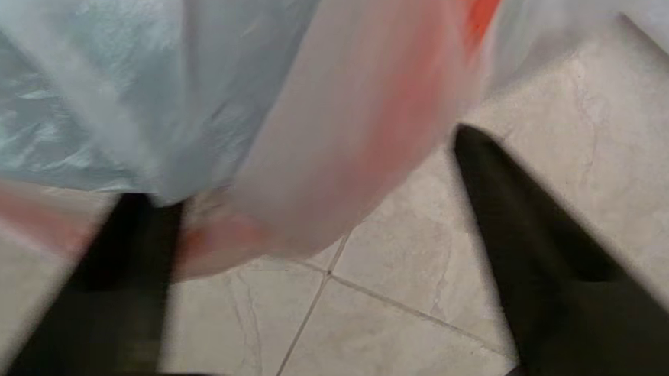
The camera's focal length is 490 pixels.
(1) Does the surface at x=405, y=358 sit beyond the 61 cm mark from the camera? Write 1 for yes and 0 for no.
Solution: 0
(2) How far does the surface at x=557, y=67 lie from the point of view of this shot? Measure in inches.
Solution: Approximately 14.3 in
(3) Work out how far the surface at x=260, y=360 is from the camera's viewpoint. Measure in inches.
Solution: Approximately 15.7 in
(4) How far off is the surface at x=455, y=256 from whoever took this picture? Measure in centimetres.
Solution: Approximately 39.3 cm
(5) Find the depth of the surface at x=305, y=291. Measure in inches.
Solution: Approximately 15.3 in
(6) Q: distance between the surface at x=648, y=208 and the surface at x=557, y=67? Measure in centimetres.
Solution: Approximately 13.2 cm
